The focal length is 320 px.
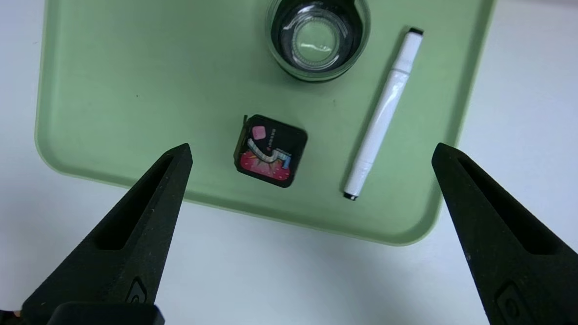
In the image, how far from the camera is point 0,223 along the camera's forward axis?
1.054 ft

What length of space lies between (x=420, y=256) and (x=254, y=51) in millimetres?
242

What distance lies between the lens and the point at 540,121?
27.8 centimetres

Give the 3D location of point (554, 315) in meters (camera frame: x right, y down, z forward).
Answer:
(0.052, 0.030, 0.062)

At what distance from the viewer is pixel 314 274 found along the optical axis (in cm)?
30.4

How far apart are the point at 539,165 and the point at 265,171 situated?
0.808ft

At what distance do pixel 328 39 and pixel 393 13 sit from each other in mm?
59

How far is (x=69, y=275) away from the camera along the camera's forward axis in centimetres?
6.4

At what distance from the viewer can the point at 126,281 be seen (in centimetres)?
6.7

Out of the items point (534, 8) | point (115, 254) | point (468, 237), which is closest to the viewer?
point (115, 254)

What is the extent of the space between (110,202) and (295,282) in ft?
0.656

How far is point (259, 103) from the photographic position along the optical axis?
0.948 ft

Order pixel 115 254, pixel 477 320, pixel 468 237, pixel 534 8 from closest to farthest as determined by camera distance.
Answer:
pixel 115 254 < pixel 468 237 < pixel 534 8 < pixel 477 320

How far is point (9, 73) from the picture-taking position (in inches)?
11.95

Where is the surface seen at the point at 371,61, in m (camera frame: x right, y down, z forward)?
(0.072, -0.088, 0.280)

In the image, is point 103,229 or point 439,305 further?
point 439,305

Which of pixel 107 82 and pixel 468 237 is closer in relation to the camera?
pixel 468 237

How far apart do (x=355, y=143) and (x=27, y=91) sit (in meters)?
0.321

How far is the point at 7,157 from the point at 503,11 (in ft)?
1.591

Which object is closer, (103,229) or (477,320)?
(103,229)

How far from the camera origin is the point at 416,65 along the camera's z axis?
278 millimetres

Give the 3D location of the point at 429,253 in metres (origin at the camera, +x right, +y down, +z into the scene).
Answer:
(0.131, 0.084, 0.295)

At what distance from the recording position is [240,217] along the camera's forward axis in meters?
0.304
